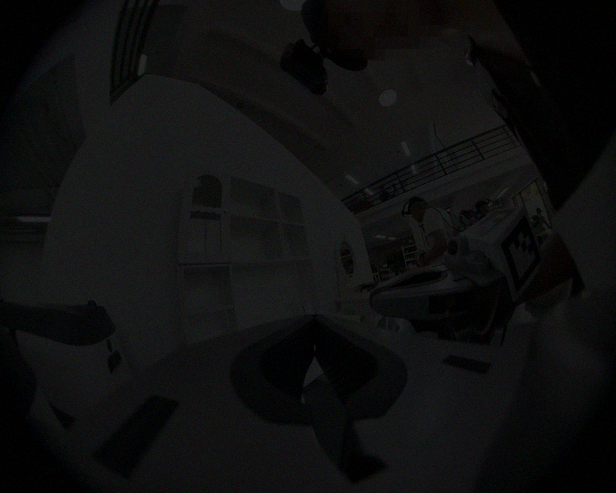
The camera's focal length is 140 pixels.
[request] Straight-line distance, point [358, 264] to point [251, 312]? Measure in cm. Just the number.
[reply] 203.6
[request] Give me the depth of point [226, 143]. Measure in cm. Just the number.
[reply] 125.3
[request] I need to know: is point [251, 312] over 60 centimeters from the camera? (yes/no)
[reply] Yes.
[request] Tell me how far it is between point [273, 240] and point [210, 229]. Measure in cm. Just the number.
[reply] 52.4
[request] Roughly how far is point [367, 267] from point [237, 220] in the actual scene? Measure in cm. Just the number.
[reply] 255.7
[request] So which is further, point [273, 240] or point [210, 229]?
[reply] point [273, 240]
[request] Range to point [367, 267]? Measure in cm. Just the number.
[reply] 280.3
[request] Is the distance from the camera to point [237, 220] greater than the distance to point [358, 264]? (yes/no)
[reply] No.
